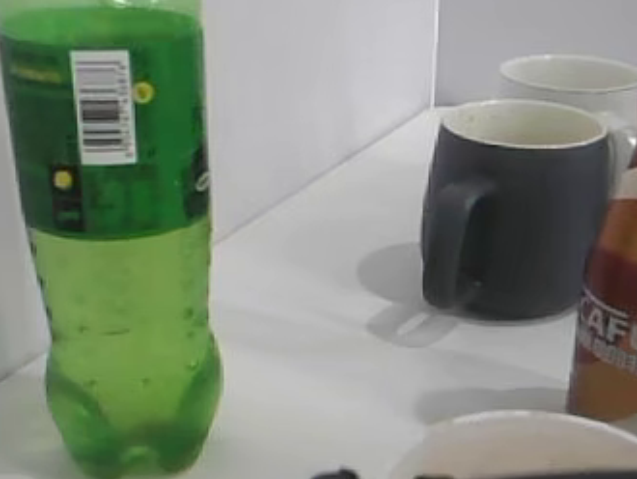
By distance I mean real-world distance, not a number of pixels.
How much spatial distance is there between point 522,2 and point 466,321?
0.395 meters

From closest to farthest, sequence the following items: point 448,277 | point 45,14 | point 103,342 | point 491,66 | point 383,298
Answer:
1. point 45,14
2. point 103,342
3. point 448,277
4. point 383,298
5. point 491,66

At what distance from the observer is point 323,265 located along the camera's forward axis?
19.33 inches

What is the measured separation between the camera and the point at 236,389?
0.380m

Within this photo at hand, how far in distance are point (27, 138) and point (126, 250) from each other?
4.3 cm

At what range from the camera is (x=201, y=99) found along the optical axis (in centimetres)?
30.3

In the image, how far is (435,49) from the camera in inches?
30.85

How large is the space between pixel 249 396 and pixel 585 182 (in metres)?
0.176

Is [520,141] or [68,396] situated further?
[520,141]

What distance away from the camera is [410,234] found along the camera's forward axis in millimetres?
533

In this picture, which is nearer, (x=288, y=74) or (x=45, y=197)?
(x=45, y=197)

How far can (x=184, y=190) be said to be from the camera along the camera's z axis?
11.81 inches

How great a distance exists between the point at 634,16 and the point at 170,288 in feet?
1.740

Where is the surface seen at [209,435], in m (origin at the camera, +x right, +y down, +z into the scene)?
(-0.040, 0.072, 0.349)

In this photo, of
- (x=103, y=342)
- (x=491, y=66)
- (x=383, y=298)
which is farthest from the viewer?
(x=491, y=66)

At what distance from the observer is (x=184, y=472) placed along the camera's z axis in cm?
32.9

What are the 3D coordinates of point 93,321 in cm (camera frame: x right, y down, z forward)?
(-7.1, 2.6, 30.5)

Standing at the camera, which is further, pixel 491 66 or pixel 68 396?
pixel 491 66

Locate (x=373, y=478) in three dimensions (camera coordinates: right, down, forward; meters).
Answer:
(0.019, 0.083, 0.326)

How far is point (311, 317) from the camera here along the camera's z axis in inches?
17.16

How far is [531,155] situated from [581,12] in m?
0.368

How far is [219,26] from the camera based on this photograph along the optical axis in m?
0.494

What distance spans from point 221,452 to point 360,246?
19.9 centimetres
